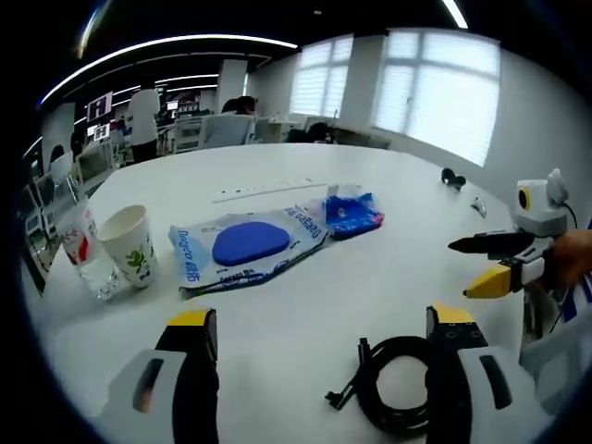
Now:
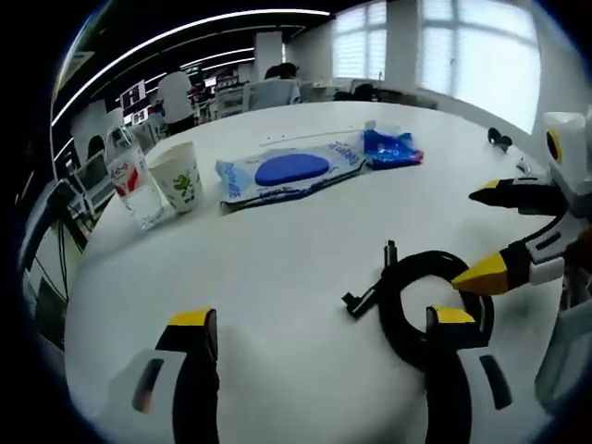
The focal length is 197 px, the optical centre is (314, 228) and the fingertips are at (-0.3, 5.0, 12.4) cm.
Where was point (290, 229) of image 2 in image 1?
[258, 324]
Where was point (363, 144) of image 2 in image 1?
[325, 214]
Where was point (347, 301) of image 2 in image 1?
[330, 398]
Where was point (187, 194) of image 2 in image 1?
[142, 271]
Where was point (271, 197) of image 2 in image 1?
[232, 283]
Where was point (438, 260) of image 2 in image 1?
[409, 343]
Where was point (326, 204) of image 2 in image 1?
[290, 289]
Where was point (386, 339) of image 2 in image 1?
[368, 420]
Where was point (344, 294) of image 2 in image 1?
[326, 393]
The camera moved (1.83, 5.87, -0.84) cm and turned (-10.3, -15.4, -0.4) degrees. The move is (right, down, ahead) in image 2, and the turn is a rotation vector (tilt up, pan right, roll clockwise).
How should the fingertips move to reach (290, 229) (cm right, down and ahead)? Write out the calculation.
In image 1: (258, 324)
Lens distortion: too large to triangulate
Depth ≈ 19.9 cm
Right of the camera = (x - centre x) × depth / focal length = (290 - 314) × 19.9 / 197 = -2.4 cm
Down from the camera = (y - centre y) × depth / focal length = (229 - 228) × 19.9 / 197 = 0.1 cm
From the fingertips = (right, down, depth) - fingertips = (-2.4, 0.1, 19.9) - (-0.3, 5.0, 12.4) = (-2.1, -4.9, 7.5) cm
Between the fingers? no
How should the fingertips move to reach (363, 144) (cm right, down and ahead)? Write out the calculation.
In image 1: (325, 214)
Lens distortion: too large to triangulate
Depth ≈ 29.4 cm
Right of the camera ≈ 8.0 cm
Down from the camera ≈ -13.6 cm
From the fingertips = (right, down, depth) - fingertips = (8.0, -13.6, 29.4) - (-0.3, 5.0, 12.4) = (8.3, -18.6, 17.0) cm
Between the fingers? no
